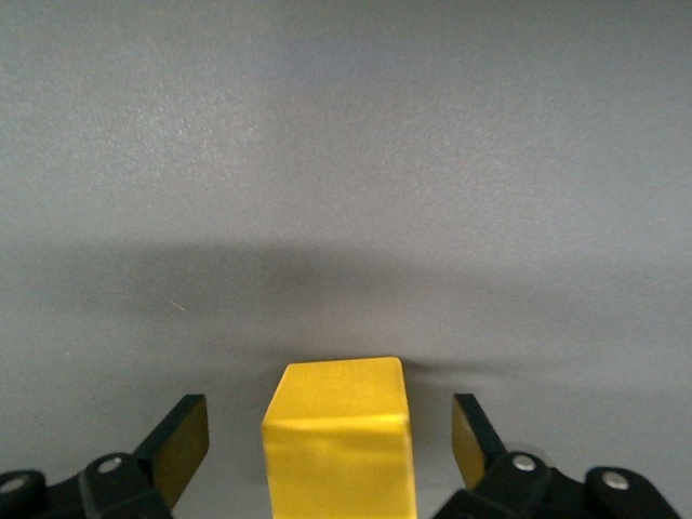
At which pixel can you see the block, and how far away, in inches?
Answer:
x=341, y=438, 5.1in
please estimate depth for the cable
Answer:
This image doesn't seem to have a cable in it.
